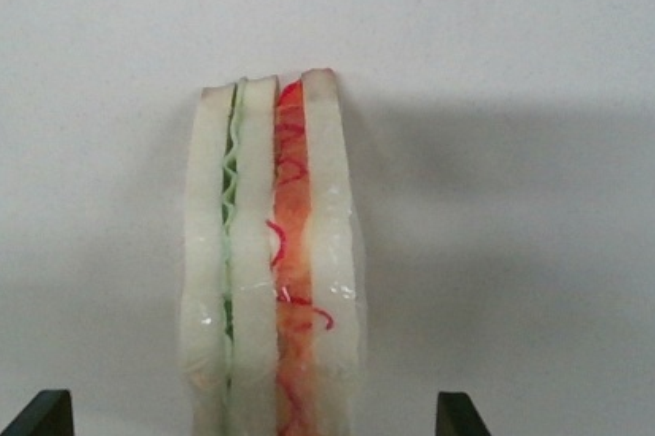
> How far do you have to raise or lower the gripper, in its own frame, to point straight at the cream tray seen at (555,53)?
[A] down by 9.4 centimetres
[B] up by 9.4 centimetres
[B] up by 9.4 centimetres
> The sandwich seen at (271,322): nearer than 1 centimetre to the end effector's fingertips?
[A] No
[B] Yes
[A] No
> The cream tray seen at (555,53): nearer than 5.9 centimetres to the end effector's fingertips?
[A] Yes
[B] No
[B] No
